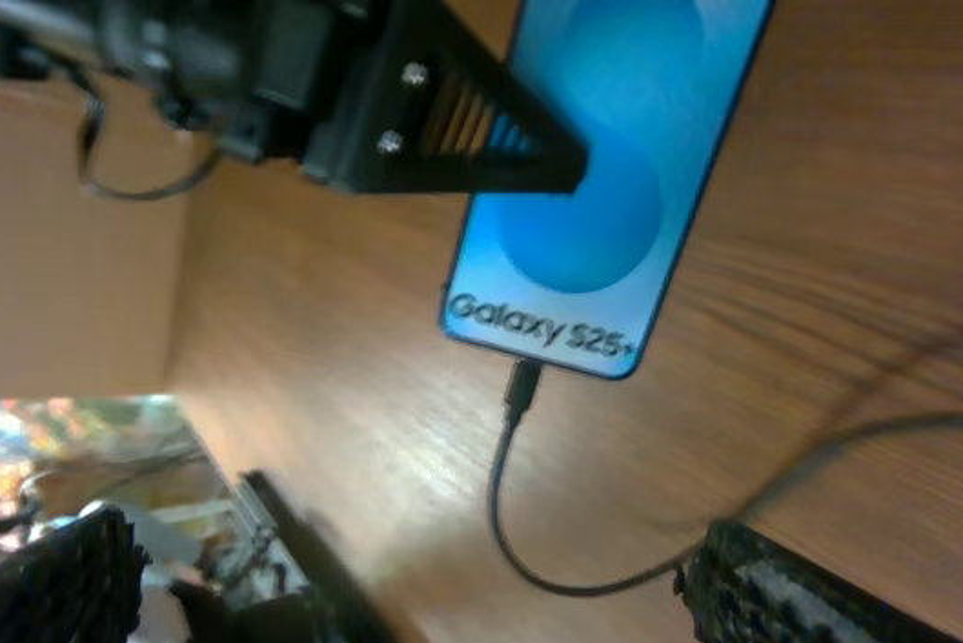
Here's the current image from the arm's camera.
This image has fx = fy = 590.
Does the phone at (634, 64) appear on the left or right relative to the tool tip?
right

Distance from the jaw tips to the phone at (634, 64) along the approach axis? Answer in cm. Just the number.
14.0

